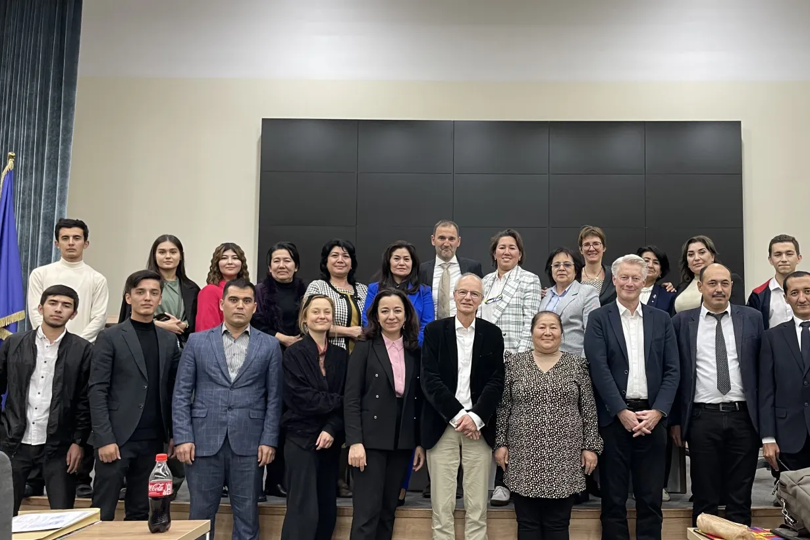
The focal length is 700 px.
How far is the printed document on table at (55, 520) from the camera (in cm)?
243.0
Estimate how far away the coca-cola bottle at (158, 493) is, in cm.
246.9
